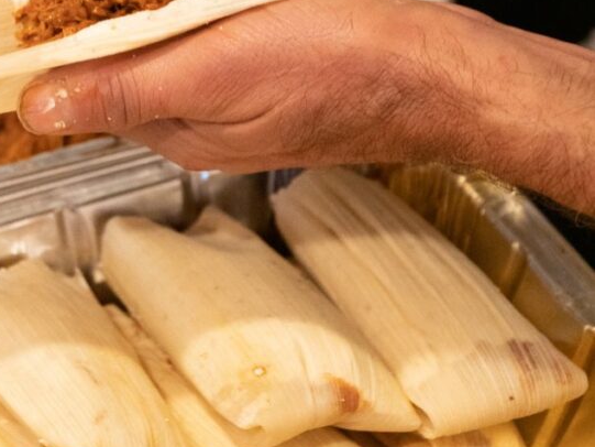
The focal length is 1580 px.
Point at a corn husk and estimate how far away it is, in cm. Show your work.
Pixel: (250, 330)
Edge pixels: (106, 227), (411, 427)
Apparent size = √((411 - 106)² + (427 - 227)²) = 365 px
Real size ≈ 12.6 cm
Depth = focal length × real size / apparent size = 1580 × 12.6 / 365 = 54.5 cm
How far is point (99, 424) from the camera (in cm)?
51.2
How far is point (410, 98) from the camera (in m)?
0.516
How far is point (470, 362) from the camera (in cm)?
53.7
